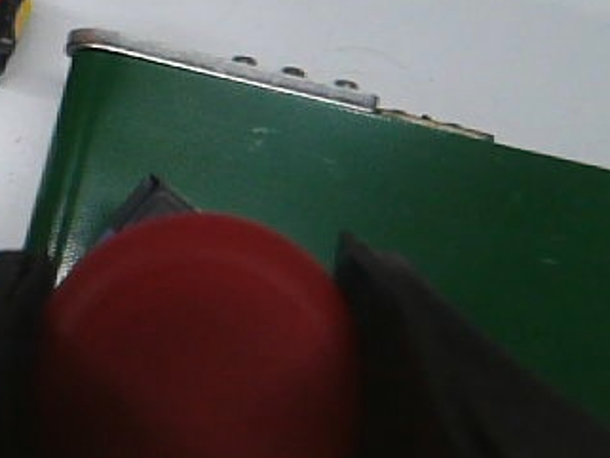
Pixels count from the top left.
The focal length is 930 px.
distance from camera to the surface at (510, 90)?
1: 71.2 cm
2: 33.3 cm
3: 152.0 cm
2
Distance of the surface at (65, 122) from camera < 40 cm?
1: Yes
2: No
1
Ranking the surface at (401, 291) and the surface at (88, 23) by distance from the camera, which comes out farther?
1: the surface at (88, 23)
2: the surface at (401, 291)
1
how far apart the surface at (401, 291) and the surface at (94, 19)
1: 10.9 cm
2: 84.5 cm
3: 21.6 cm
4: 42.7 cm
3
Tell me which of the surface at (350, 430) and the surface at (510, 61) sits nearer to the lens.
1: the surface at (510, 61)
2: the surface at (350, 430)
2
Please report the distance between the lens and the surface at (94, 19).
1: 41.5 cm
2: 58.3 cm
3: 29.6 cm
3
